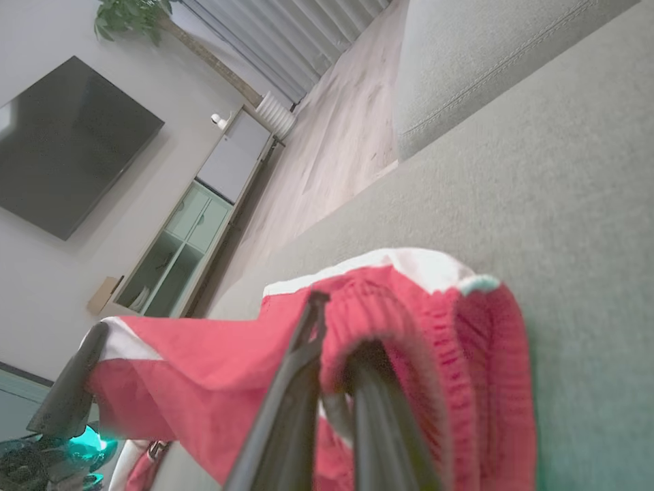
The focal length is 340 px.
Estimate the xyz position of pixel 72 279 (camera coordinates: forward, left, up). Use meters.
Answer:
(1.960, 1.493, -0.202)

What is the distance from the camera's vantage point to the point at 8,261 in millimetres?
1812

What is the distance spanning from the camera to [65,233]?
196.7 centimetres

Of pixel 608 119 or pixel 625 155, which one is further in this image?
pixel 608 119

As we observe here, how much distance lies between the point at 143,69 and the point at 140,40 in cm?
29.9

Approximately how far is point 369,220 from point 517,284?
6.93 inches

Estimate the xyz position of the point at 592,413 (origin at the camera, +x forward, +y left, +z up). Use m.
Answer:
(0.108, -0.092, -0.058)

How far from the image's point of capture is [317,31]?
339.3 centimetres

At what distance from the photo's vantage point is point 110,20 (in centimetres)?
271.4

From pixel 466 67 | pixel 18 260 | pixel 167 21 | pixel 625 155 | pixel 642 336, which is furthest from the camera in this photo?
pixel 167 21

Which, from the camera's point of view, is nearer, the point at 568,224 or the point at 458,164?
the point at 568,224

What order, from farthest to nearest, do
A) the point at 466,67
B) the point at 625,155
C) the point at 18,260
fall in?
the point at 18,260
the point at 466,67
the point at 625,155

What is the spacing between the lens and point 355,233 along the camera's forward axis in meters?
0.327

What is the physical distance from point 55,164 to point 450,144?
2.532 m

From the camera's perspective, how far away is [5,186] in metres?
1.874

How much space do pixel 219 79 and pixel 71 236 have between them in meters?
1.984

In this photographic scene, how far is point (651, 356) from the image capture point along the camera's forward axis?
104 millimetres

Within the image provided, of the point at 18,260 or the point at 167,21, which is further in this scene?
the point at 167,21

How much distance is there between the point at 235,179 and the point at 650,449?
8.787 feet

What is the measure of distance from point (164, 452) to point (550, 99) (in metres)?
0.538

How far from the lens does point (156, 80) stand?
2835 millimetres

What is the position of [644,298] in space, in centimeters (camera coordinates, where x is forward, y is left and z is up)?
(11.5, -11.5, -1.9)

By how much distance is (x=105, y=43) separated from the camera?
2673 millimetres
